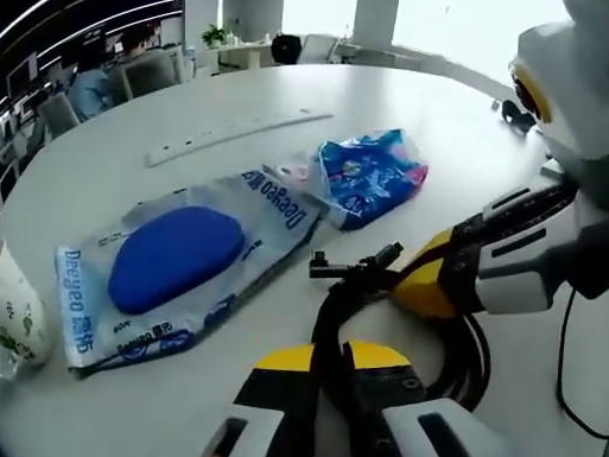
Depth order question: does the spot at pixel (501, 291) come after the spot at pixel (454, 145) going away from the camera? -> No.
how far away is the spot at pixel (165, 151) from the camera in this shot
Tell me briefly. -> Maybe 0.296 metres.
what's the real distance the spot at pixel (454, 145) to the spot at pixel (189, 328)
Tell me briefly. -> approx 0.438 metres
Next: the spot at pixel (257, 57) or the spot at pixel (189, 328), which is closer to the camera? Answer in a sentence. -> That would be the spot at pixel (189, 328).
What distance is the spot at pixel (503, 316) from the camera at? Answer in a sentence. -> I'd say 0.137 metres.
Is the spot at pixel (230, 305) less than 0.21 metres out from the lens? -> Yes.
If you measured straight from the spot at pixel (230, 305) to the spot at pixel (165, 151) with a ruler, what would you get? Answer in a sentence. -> That's roughly 0.259 metres.
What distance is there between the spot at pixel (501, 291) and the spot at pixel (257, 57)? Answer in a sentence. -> It comes to 3.932 metres.
